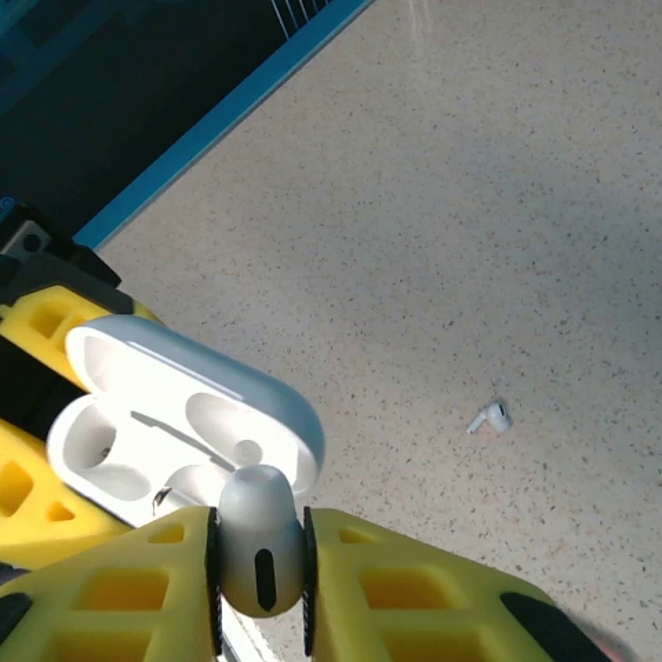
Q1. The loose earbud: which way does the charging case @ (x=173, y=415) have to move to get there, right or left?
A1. Right.

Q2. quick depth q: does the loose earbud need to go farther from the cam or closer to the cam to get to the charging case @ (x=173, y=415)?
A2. Closer.

